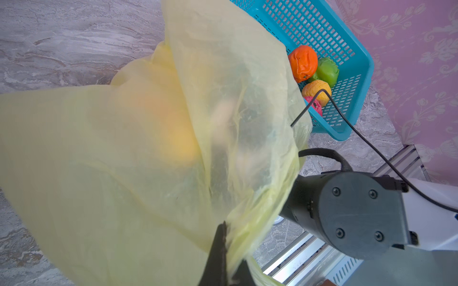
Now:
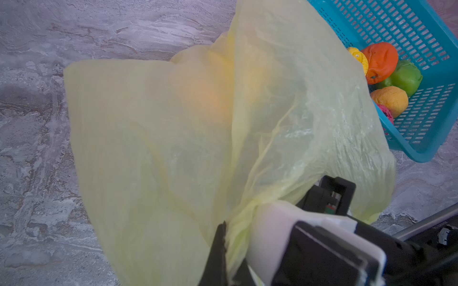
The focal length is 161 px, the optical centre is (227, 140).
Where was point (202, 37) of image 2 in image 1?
[142, 46]
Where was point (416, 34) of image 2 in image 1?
[330, 36]
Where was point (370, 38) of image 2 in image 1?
[299, 40]
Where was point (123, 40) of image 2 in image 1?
[45, 52]
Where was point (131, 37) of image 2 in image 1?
[56, 49]
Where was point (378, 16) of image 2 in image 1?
[301, 21]
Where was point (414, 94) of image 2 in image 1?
[336, 85]
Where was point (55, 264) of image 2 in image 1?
out of view
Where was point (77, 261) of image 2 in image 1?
out of view
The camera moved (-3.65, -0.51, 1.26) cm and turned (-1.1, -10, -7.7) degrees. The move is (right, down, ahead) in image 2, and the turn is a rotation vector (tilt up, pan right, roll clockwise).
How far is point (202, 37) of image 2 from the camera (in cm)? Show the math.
Match in image 1: (142, 46)
Lens distortion: small, but non-square pixels can throw off triangulation
Depth: about 32.0 cm
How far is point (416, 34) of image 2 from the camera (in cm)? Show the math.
Match in image 1: (330, 36)
Lens distortion: small, but non-square pixels can throw off triangulation
Depth: about 33.0 cm
